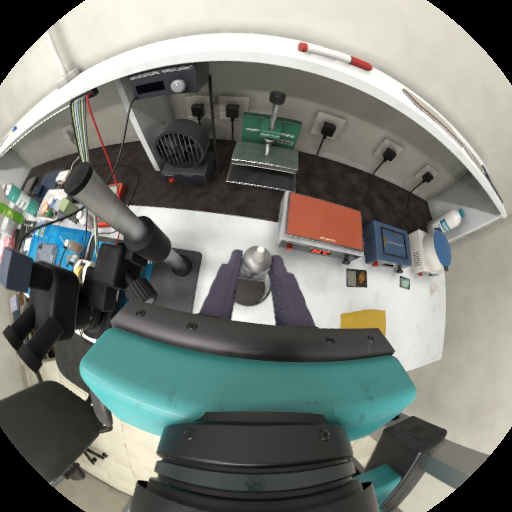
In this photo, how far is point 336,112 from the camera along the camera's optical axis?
1.195 feet

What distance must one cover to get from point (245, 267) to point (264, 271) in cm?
2.0

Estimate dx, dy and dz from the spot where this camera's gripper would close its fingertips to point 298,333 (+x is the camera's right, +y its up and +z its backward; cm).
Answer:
(1.8, -2.6, 13.5)

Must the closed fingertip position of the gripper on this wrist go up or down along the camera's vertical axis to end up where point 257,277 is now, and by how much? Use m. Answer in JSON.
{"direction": "down", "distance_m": 0.022}

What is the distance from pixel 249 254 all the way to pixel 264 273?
3.8 cm

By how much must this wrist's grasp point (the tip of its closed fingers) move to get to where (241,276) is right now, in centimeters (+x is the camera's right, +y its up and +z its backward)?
(-2.2, -2.4, -6.8)

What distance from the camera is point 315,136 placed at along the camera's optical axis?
46.6 cm

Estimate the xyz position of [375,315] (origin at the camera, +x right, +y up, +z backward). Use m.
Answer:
(0.325, -0.162, -0.414)

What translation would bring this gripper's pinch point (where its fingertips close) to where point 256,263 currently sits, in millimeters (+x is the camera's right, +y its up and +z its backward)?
(0, 0, 23)

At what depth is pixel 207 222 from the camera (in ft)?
1.45

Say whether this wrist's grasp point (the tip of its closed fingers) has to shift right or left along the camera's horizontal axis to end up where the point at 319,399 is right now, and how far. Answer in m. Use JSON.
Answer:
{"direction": "right", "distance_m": 0.019}

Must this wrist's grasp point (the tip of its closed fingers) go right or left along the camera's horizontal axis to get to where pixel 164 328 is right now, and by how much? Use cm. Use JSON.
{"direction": "left", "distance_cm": 3.6}

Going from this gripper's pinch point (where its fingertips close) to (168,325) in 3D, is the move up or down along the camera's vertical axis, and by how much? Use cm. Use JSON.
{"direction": "down", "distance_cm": 2.1}

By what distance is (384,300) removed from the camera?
1.406ft

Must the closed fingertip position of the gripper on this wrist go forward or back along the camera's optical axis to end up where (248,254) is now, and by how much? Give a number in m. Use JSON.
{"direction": "back", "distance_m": 0.020}

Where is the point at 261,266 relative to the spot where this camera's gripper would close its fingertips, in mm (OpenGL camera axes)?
(5, -3, 23)

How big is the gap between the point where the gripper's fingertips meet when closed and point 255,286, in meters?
0.21

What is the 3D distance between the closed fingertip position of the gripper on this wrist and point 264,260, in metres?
0.02

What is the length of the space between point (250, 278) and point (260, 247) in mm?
127

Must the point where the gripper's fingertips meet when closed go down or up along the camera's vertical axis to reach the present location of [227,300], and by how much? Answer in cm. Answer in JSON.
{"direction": "down", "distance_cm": 2.0}
